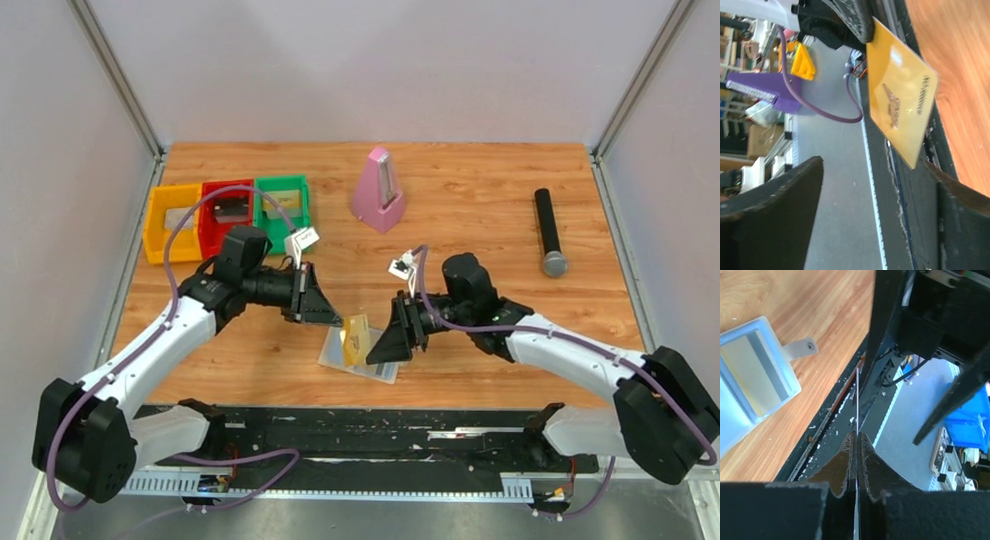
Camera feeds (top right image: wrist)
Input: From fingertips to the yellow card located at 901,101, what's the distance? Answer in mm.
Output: 44 mm.
